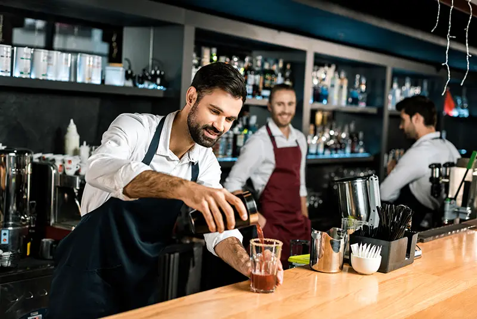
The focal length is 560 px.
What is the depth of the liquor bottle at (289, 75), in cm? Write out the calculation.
Edges: (288, 62), (289, 85)
Actual size: about 18.3 cm
Size in pixels = sqrt((289 - 288)^2 + (85 - 62)^2) = 23 px
Distance from the camera = focal length * actual size / size in pixels = 560 * 18.3 / 23 = 445.6 cm
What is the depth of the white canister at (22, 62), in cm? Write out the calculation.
Edges: (23, 47), (21, 77)
Actual size: about 15.1 cm
Size in pixels = sqrt((23 - 21)^2 + (77 - 47)^2) = 30 px
Distance from the camera = focal length * actual size / size in pixels = 560 * 15.1 / 30 = 281.9 cm
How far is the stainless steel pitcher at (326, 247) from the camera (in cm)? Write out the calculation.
Edges: (332, 227), (332, 273)
Actual size: about 15.7 cm
Size in pixels = 273 - 227 = 46 px
Distance from the camera = focal length * actual size / size in pixels = 560 * 15.7 / 46 = 191.1 cm
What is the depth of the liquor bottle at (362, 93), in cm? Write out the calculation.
Edges: (363, 76), (362, 107)
Actual size: about 30.6 cm
Size in pixels = sqrt((363 - 362)^2 + (107 - 76)^2) = 31 px
Distance from the camera = focal length * actual size / size in pixels = 560 * 30.6 / 31 = 552.8 cm
